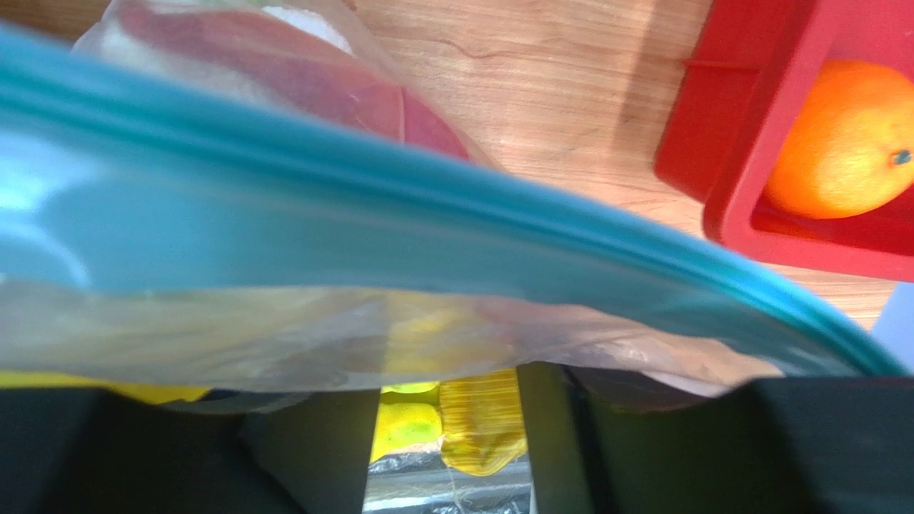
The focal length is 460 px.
If this photo were printed on thin paper and held up to a light, would the orange located at 847,139 look to the right or left of the strip located at 430,230 when seen from the back?
A: right
B: left
B
If a robot asked for the rightmost of the strip located at 430,230 and the orange located at 847,139 picked the strip located at 430,230, did it make a mistake?
A: no
B: yes
B
Would the strip located at 430,230 need a longer hook than the orange located at 847,139 to pull it in to the camera?
A: no
B: yes
A
If you rotated this photo by 180 degrees, would the strip located at 430,230 be the higher of the two, compared with the orange located at 847,139?
A: yes
B: no
A
